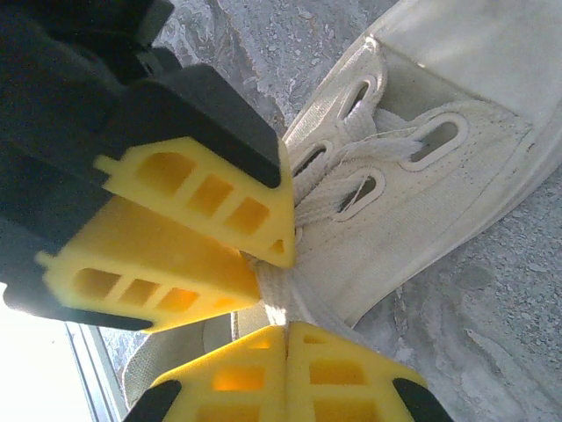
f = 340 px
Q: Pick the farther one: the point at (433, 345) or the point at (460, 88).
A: the point at (433, 345)
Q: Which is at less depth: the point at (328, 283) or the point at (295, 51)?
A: the point at (328, 283)
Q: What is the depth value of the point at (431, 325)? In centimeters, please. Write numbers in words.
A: sixteen centimetres
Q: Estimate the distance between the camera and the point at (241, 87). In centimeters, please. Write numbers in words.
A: twenty-four centimetres
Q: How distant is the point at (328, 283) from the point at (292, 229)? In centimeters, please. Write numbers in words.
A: four centimetres
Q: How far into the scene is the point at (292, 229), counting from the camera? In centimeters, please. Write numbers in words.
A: ten centimetres
